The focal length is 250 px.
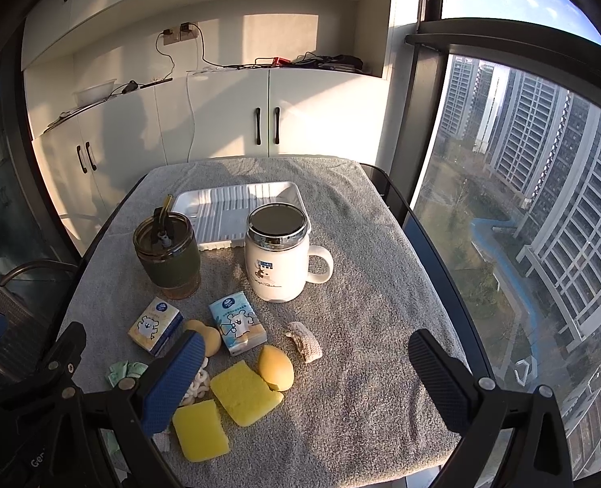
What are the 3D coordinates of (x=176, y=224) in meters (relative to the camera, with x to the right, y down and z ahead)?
(-0.175, -0.029, 0.316)

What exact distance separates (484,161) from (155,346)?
3.815ft

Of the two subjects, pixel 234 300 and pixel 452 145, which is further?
pixel 452 145

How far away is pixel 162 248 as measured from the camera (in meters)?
0.283

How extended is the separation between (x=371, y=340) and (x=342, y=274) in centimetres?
12.4

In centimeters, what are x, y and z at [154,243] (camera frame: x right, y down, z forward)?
(-19.4, -0.3, 28.7)

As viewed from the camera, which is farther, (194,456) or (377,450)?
(377,450)

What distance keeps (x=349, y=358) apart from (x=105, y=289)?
428 millimetres

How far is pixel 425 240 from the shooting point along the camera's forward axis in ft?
1.597

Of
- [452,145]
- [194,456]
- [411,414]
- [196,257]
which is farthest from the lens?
[452,145]

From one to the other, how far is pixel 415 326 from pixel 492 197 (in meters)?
0.780

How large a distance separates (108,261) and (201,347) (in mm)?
454

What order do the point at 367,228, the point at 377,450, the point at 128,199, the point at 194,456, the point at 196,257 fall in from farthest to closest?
the point at 128,199, the point at 367,228, the point at 196,257, the point at 377,450, the point at 194,456

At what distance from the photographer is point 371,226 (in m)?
0.498

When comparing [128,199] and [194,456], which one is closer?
[194,456]

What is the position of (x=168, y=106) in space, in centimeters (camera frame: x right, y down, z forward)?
(-43.9, -46.5, 64.6)

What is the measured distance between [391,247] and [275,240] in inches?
10.43

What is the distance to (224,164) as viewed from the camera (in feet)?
2.320

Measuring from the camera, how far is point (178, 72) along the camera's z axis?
85.9 cm

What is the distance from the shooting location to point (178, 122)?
69.1 centimetres

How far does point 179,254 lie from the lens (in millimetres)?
290

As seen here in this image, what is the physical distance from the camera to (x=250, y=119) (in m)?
0.725

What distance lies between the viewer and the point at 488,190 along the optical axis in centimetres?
76.0
